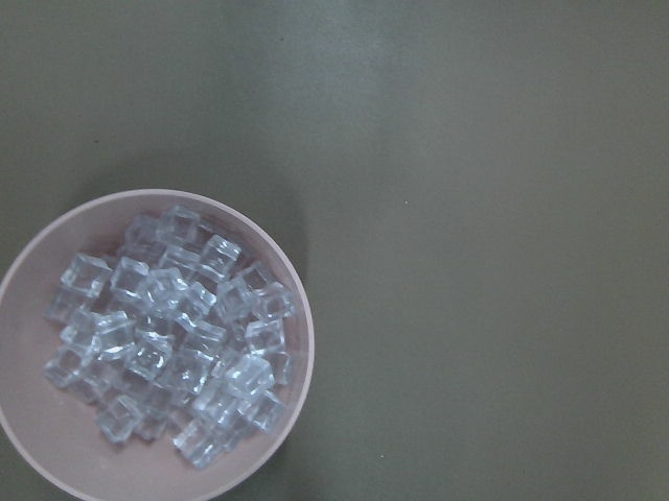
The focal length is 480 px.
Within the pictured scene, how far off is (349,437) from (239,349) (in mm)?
134

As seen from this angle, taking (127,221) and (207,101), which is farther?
(207,101)

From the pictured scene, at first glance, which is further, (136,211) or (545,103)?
(545,103)

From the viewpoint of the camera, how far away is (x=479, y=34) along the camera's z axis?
416 mm

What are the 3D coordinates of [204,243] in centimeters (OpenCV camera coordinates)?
(-9.1, -0.4, 33.5)

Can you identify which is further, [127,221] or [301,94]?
[301,94]

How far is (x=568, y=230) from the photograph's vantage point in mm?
418

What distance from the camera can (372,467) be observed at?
40.1 cm

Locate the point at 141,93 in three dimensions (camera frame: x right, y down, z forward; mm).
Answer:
(-159, -127, 395)

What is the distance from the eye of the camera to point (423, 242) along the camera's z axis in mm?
408

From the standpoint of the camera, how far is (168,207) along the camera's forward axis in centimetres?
32.5

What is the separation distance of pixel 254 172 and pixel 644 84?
1.152ft

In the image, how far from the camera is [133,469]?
0.330m

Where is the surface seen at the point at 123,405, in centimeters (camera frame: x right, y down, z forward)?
(-14.7, 10.9, 33.5)

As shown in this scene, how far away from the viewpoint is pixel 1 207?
1.260ft

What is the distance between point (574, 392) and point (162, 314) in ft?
1.125

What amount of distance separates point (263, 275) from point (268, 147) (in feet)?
0.379

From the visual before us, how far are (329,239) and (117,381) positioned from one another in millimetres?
190

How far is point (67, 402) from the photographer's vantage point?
33.4cm

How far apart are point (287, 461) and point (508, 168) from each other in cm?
30.8

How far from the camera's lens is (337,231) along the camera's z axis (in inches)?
15.89
